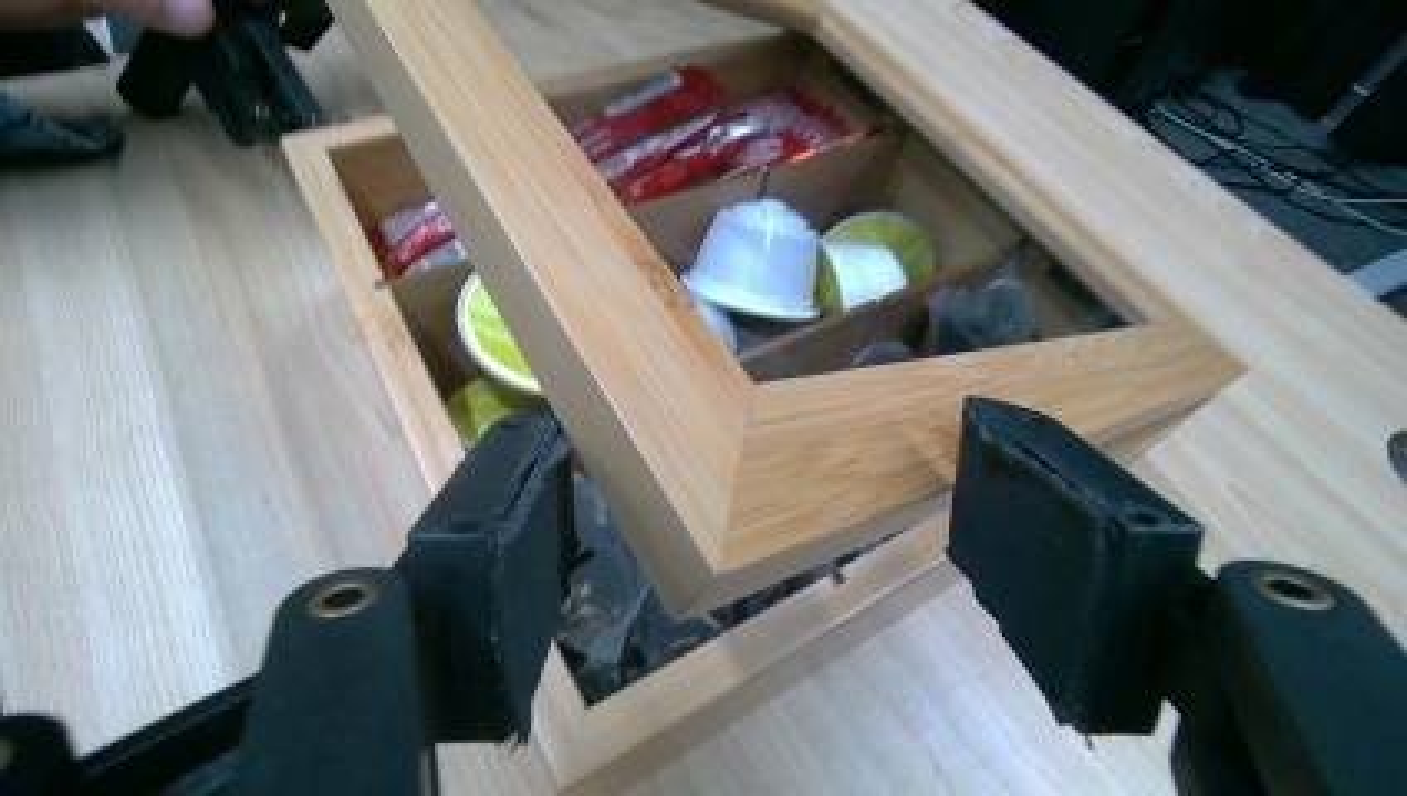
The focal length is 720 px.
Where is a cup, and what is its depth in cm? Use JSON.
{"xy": [754, 263], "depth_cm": 24.7}
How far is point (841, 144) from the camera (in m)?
0.279
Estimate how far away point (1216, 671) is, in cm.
6.3
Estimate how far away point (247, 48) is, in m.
0.283
